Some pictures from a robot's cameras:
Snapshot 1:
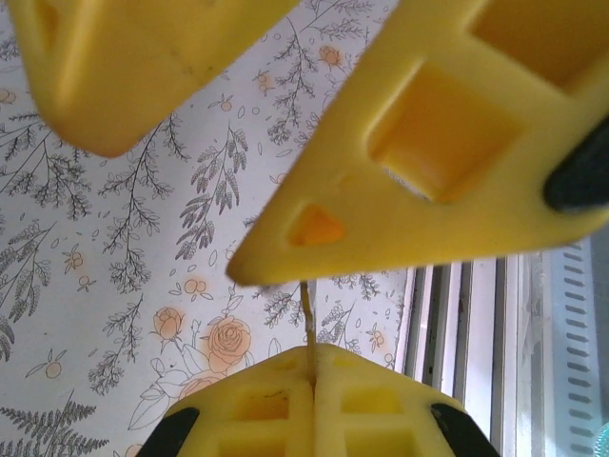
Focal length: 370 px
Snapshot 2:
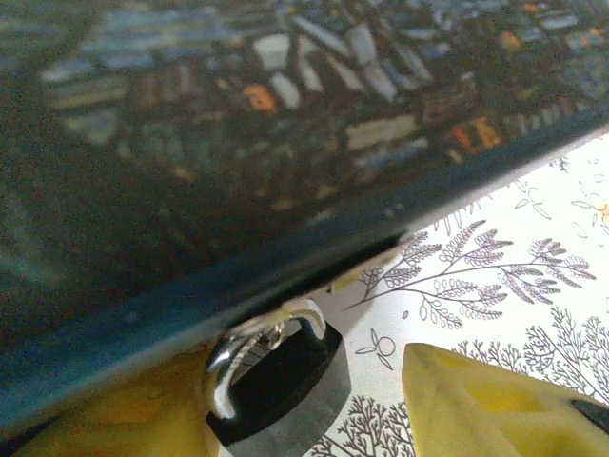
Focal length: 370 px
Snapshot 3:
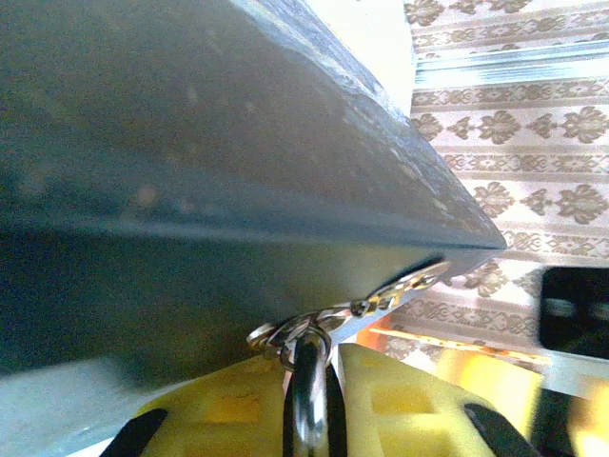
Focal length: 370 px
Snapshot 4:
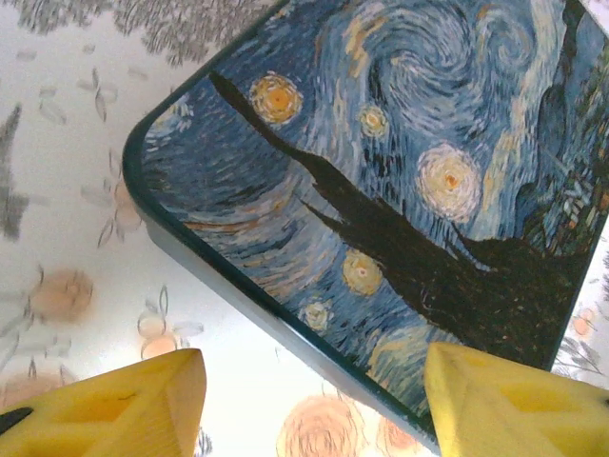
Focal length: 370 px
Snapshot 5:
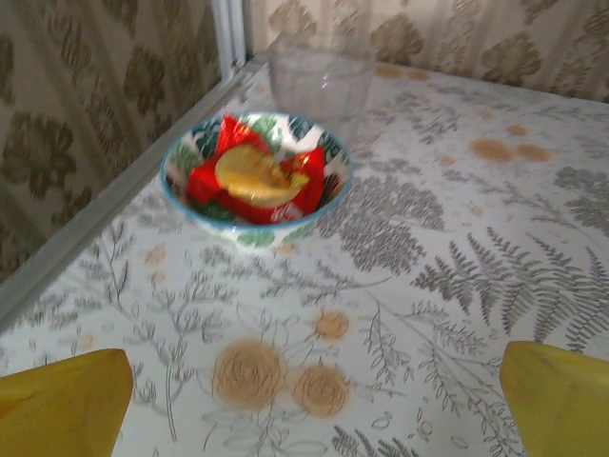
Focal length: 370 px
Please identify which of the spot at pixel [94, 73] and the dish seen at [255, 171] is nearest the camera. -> The dish seen at [255, 171]
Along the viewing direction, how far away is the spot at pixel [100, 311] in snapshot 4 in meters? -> About 0.134 m
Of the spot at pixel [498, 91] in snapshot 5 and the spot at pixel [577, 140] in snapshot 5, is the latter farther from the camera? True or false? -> False
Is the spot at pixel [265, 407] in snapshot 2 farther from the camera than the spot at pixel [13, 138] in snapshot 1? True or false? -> False
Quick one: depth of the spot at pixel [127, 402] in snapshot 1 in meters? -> About 0.212 m
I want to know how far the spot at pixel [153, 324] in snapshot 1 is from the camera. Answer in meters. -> About 0.228 m
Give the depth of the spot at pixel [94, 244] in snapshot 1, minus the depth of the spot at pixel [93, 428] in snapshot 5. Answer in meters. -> 0.155 m
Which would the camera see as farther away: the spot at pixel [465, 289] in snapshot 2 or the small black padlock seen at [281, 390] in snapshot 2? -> The spot at pixel [465, 289] in snapshot 2
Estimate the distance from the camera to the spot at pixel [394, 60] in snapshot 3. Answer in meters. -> About 0.578 m
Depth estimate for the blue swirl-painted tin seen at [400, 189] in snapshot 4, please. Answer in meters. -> About 0.111 m
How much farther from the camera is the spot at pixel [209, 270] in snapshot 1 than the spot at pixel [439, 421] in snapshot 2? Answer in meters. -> 0.176 m
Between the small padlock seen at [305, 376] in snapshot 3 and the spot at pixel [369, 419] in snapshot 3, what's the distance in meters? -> About 0.013 m
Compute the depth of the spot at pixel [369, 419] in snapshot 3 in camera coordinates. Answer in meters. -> About 0.061 m
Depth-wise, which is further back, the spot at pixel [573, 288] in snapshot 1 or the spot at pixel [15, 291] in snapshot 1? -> The spot at pixel [573, 288] in snapshot 1
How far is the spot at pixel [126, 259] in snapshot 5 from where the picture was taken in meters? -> About 0.254 m
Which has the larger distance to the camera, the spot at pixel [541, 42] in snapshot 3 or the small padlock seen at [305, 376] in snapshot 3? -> The spot at pixel [541, 42] in snapshot 3
